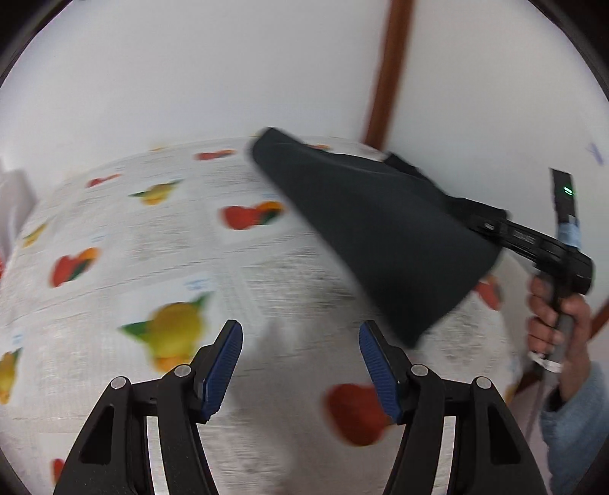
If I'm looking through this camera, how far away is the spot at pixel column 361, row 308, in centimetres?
It's about 19.1 centimetres away.
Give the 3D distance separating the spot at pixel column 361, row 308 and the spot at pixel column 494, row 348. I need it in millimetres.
I'd say 164 millimetres.
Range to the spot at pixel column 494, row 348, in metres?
Depth: 0.173 metres.
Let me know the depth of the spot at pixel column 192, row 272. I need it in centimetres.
Around 19.2 centimetres.
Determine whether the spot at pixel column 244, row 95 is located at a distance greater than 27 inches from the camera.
no
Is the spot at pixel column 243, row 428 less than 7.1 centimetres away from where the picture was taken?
no
